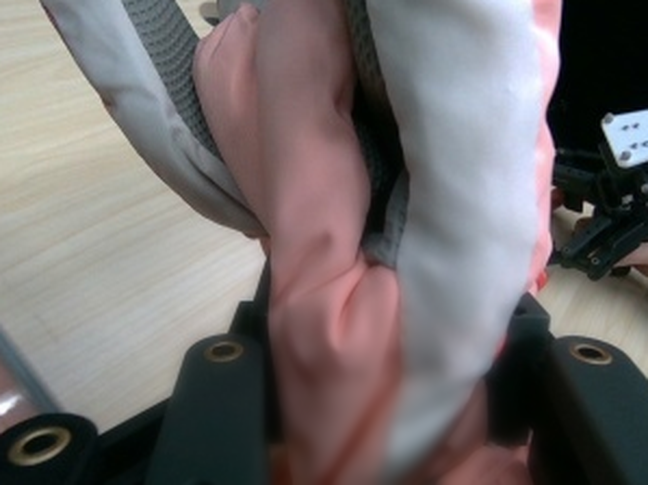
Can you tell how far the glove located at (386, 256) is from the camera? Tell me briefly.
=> From the viewpoint of this photo, the glove located at (386, 256) is 6.7 cm away.
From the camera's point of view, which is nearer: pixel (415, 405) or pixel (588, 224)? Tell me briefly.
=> Of pixel (415, 405) and pixel (588, 224), the camera is closer to pixel (415, 405).
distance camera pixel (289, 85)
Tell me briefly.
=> The camera is separated from pixel (289, 85) by 6.8 cm.
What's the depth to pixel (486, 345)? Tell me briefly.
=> The estimated depth of pixel (486, 345) from the camera is 6.7 cm.
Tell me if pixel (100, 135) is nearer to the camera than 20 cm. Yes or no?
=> No.
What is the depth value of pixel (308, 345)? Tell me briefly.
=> Measured from the camera, pixel (308, 345) is 6.9 cm away.
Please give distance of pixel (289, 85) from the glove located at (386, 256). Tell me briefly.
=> As the crow flies, pixel (289, 85) to the glove located at (386, 256) is 2.8 cm.
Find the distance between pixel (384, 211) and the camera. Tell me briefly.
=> The camera is separated from pixel (384, 211) by 7.2 cm.
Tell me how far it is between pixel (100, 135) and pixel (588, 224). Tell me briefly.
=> Between pixel (100, 135) and pixel (588, 224), the distance is 37.1 cm.
